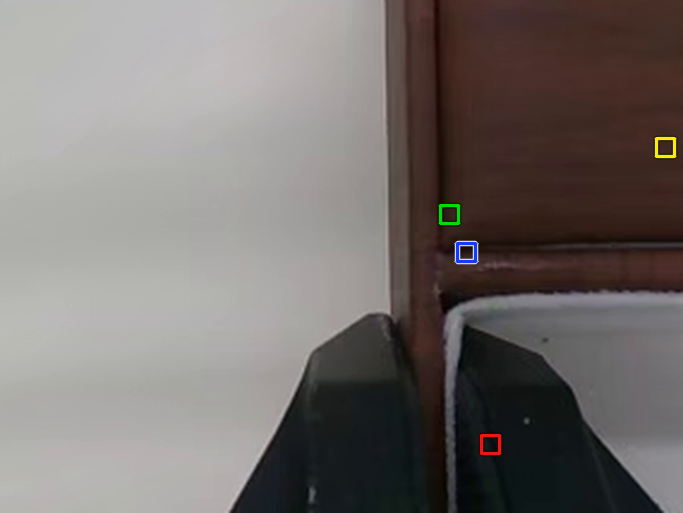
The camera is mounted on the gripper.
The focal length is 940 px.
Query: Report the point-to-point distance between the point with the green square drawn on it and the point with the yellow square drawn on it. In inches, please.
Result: 0.8 inches
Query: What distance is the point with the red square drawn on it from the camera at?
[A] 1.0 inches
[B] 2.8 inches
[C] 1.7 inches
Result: B
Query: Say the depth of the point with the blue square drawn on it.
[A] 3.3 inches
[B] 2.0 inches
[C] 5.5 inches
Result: A
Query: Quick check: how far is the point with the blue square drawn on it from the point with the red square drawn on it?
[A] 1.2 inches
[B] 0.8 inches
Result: B
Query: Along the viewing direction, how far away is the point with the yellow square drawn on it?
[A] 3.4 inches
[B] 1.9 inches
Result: A
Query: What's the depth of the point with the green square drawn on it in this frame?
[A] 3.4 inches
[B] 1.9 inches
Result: A
